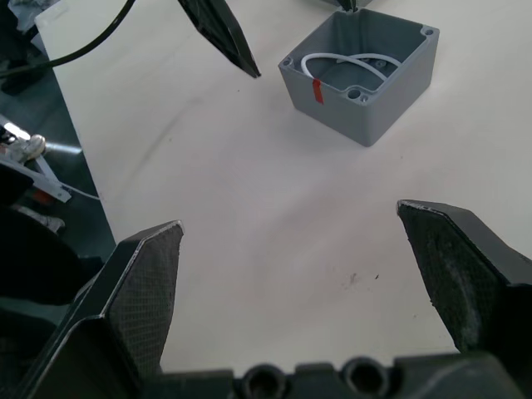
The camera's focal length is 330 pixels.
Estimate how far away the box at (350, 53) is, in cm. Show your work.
Real span ≈ 8.3 cm
Opposite edges: (320, 24), (407, 108)
Span in pixels = √((407 − 320)² + (108 − 24)²) = 121 px
Depth = focal length × real span / span in pixels = 330 × 8.3 / 121 = 22.6 cm
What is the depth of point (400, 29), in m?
0.202
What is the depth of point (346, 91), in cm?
18.7
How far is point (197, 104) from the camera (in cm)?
27.9
